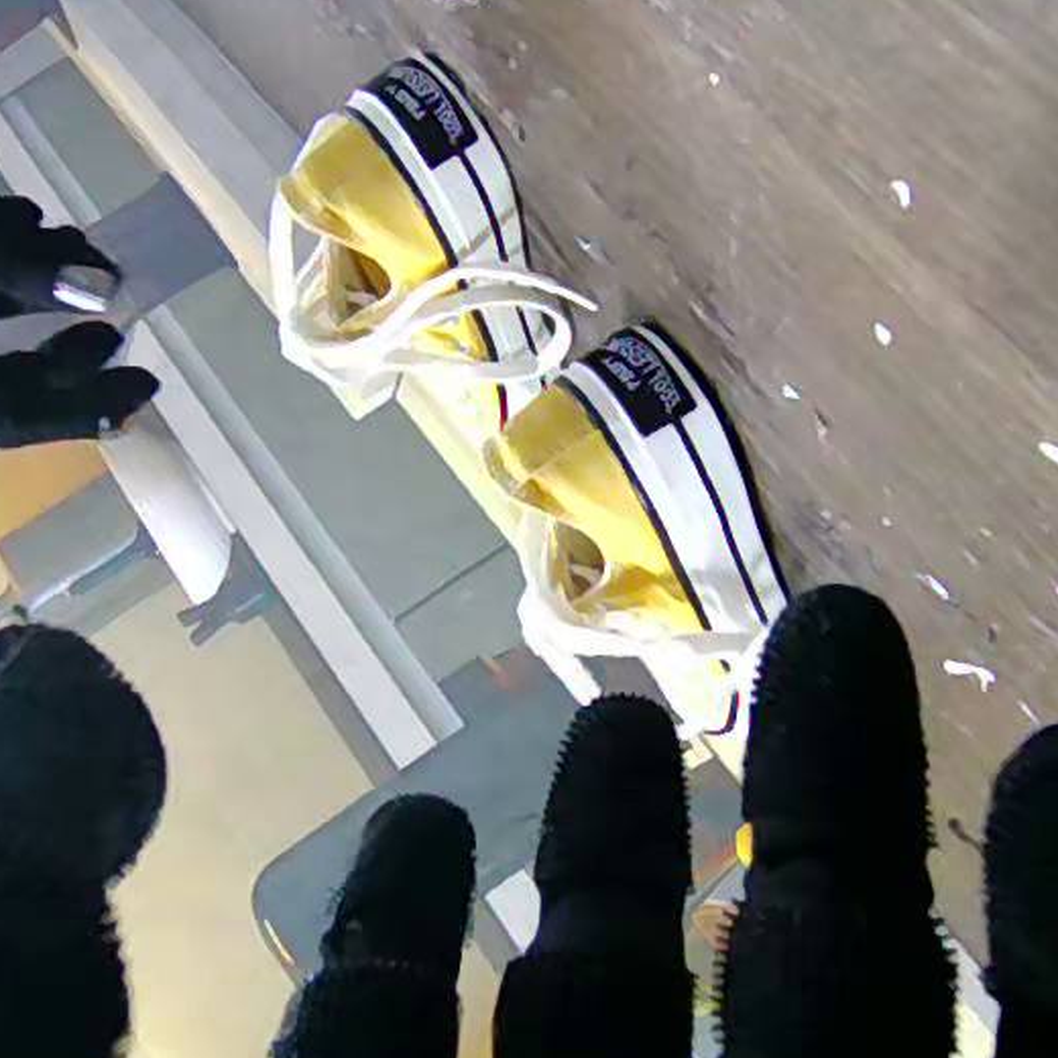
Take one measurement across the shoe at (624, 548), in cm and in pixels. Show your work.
Real size: about 8.1 cm
Endpoints: (528, 582), (757, 503)
Apparent size = sqrt((757 - 528)^2 + (582 - 503)^2) = 242 px
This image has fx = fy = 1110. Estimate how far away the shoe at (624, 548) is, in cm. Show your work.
Depth = focal length * real size / apparent size = 1110 * 8.1 / 242 = 37.2 cm
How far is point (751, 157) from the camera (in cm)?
22.7
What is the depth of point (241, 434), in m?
0.709
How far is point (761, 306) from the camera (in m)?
0.269
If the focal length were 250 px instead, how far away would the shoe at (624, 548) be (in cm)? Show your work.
Depth = focal length * real size / apparent size = 250 * 8.1 / 242 = 8.4 cm
